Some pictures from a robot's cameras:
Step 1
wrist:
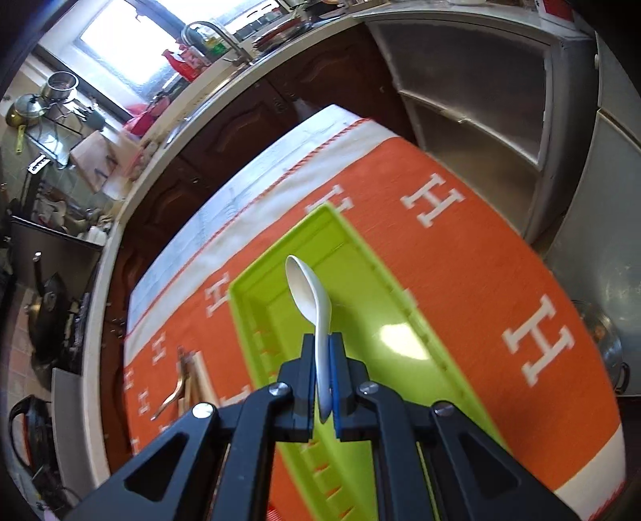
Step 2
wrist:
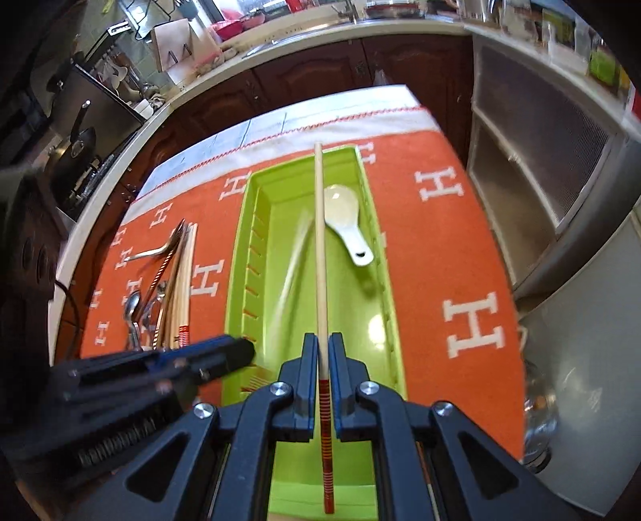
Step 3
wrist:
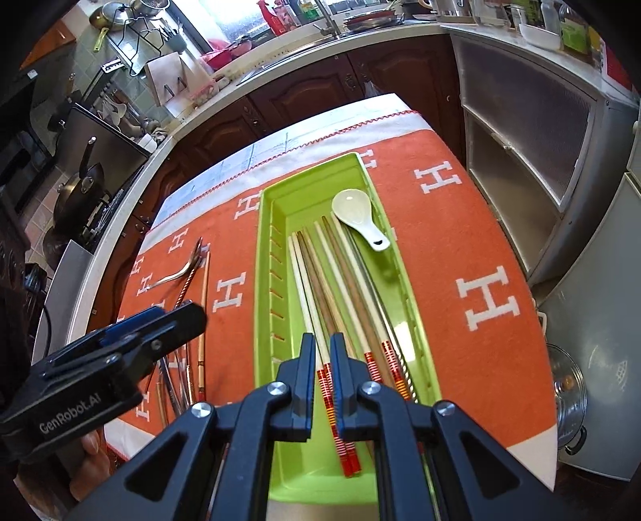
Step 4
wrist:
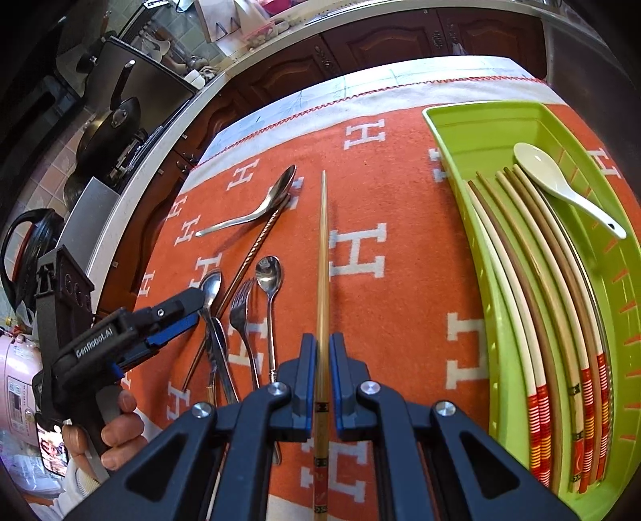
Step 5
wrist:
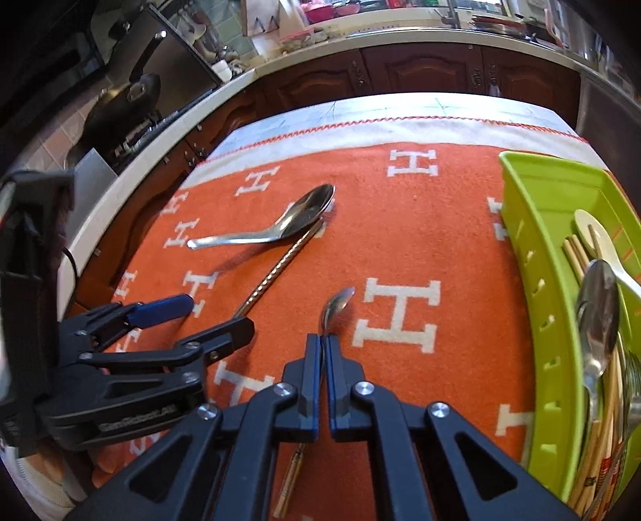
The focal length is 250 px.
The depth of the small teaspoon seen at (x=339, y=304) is 139 millimeters.
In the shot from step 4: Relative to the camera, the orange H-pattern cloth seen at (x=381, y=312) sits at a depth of 152 millimeters.
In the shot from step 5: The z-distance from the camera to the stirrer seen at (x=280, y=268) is 178 millimeters.
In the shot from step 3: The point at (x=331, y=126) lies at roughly 391 millimeters from the camera.
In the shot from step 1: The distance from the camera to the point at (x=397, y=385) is 152 millimeters.
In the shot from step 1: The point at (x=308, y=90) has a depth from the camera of 612 millimeters.
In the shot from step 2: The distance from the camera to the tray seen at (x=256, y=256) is 220 millimeters.
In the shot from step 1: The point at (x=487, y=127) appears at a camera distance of 413 millimeters.
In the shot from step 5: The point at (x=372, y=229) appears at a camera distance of 173 millimeters.
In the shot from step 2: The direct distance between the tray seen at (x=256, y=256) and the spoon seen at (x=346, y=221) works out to 88 millimeters.
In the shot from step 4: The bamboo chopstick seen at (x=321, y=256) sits 151 millimeters from the camera.
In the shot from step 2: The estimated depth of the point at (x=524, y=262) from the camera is 555 millimeters.
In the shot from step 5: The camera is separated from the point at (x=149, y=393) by 69 millimeters.
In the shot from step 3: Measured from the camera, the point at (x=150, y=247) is 464 millimeters away.
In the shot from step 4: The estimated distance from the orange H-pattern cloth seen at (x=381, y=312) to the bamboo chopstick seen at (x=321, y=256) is 52 millimeters.
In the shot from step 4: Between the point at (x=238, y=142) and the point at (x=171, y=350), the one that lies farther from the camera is the point at (x=238, y=142).
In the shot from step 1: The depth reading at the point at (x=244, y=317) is 198 millimeters.
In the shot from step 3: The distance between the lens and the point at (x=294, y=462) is 145 millimeters.
